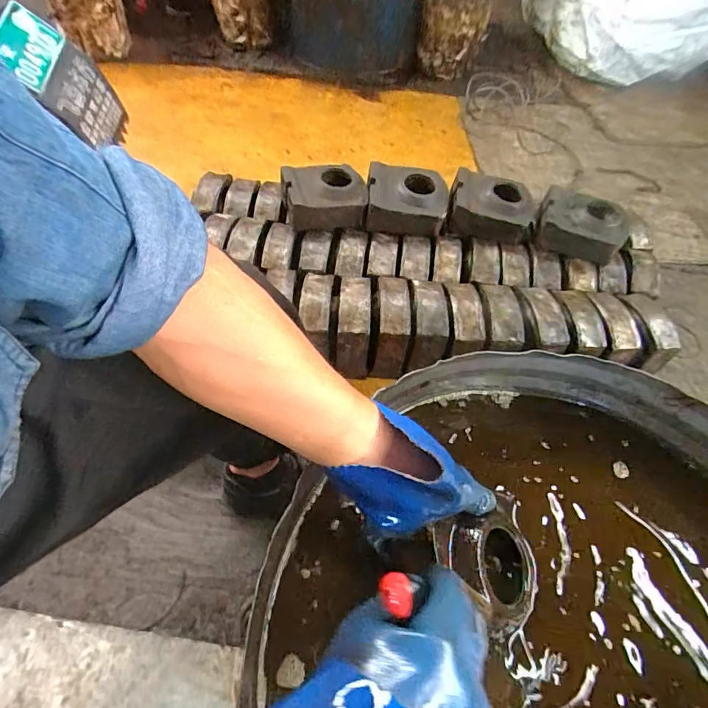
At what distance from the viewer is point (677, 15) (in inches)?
76.72

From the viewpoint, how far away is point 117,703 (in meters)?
0.612

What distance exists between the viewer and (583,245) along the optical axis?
3.300 ft

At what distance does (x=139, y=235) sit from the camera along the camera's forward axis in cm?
24.8

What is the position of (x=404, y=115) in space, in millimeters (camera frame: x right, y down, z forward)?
(216, -1022, 1893)

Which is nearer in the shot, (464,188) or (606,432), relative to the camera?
(606,432)

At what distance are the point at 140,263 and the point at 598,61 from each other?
2.658m

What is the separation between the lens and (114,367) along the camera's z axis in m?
0.349

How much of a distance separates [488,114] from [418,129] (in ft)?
1.209

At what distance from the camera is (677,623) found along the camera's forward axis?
0.447 metres

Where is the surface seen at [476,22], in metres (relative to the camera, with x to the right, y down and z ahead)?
(0.503, -1.361, 1.816)

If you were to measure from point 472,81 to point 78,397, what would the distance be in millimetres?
2042

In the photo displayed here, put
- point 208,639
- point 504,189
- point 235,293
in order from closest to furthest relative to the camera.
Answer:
1. point 235,293
2. point 208,639
3. point 504,189

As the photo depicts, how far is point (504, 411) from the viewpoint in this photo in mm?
590

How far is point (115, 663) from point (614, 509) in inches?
28.19

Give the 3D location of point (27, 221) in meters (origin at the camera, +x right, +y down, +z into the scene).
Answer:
(-0.148, -0.060, 0.201)

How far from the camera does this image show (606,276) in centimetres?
103.9

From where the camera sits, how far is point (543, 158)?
1774 millimetres

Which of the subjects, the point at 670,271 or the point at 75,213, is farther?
the point at 670,271

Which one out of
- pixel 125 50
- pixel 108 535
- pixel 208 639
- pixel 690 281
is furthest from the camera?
pixel 125 50

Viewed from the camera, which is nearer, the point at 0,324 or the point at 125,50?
the point at 0,324

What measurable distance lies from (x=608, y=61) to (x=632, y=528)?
242.6 cm

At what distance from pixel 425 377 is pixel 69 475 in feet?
1.193
